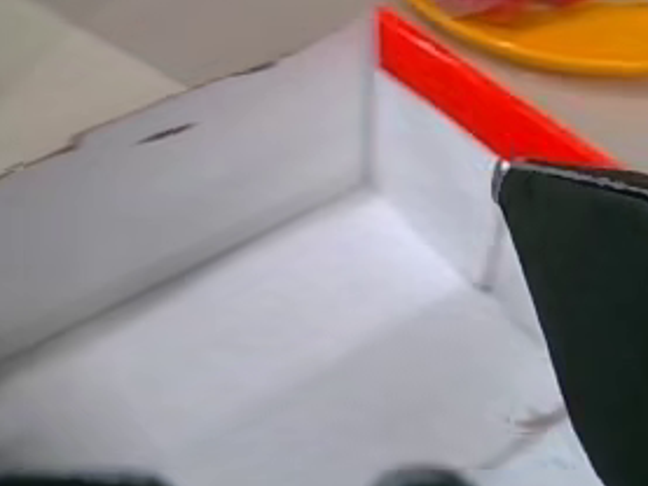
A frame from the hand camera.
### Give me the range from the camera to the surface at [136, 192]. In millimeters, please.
That's 317 mm.

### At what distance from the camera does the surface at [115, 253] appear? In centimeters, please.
Close to 32.7 cm.

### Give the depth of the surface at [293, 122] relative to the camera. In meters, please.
About 0.334 m from the camera.

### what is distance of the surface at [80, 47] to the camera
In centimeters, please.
Approximately 44.8 cm.

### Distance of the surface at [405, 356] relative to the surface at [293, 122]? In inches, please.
Estimated: 3.5 in.

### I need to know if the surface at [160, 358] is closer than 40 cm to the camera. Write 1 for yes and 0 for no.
1

